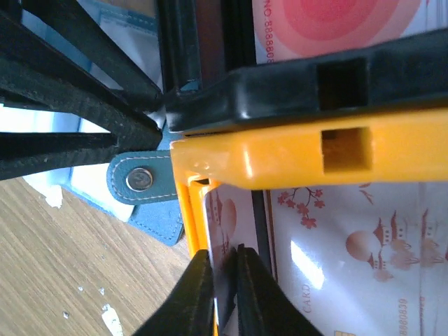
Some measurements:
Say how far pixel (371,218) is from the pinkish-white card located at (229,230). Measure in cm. 6.0
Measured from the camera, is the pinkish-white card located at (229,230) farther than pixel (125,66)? no
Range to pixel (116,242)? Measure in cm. 16.1
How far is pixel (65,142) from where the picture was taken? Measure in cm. 9.7
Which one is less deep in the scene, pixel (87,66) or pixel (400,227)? pixel (400,227)
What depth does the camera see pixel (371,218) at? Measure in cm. 10.8
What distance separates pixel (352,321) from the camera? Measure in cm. 12.0
